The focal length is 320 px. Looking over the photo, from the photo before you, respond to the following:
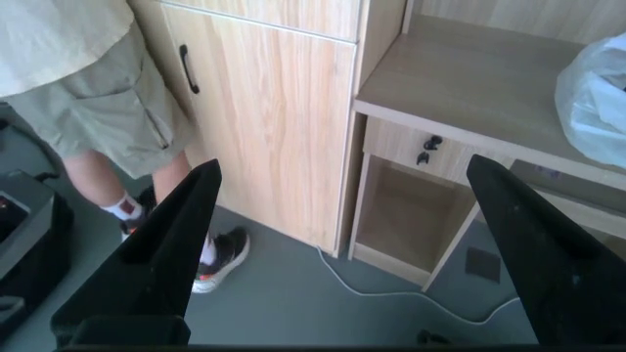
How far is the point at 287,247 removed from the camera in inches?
40.19

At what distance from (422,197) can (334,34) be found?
67.4 cm

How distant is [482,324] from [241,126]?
83.7cm

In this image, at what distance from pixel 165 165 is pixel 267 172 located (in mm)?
237

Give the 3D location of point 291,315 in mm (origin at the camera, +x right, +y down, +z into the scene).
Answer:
(-62, 379, 898)

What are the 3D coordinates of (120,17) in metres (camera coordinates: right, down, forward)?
(-0.335, -0.283, 0.552)

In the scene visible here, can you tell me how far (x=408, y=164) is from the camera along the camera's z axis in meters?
0.633

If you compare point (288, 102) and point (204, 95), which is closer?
point (288, 102)

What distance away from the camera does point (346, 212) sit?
2.734 ft

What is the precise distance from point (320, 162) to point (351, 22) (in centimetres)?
30.7

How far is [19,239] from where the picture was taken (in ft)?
2.673

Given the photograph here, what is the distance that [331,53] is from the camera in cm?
52.9

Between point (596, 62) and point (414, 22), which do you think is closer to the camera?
point (596, 62)

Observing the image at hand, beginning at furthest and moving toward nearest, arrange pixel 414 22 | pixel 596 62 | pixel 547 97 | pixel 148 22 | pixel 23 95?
pixel 414 22 → pixel 148 22 → pixel 547 97 → pixel 23 95 → pixel 596 62

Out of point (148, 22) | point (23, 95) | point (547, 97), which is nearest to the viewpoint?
point (23, 95)

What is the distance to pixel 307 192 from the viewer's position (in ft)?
2.623

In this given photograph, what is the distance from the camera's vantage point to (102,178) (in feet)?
2.593

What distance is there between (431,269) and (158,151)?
0.752m

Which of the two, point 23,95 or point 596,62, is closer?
point 596,62

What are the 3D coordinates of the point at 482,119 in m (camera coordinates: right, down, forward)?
(0.286, -0.103, 0.544)

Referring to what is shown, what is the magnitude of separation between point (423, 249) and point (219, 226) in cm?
64.1

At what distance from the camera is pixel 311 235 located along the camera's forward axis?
929 mm

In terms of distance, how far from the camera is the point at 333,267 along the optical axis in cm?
98.6
